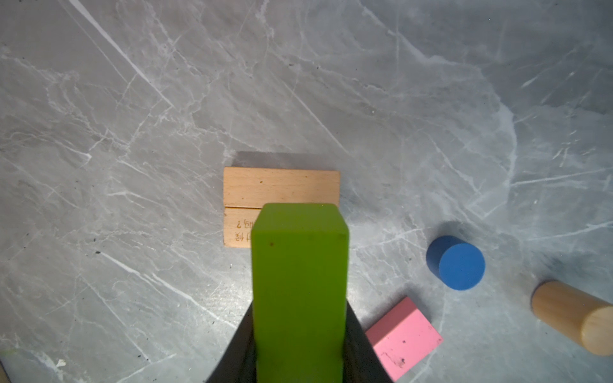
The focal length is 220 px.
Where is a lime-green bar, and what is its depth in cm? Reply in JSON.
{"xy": [298, 233], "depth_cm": 6.5}
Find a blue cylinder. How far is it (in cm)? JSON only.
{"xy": [454, 259], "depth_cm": 13.9}
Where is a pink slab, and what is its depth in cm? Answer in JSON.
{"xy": [403, 337], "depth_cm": 14.4}
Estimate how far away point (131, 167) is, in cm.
15.4
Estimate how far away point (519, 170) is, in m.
0.149
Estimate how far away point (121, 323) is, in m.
0.163
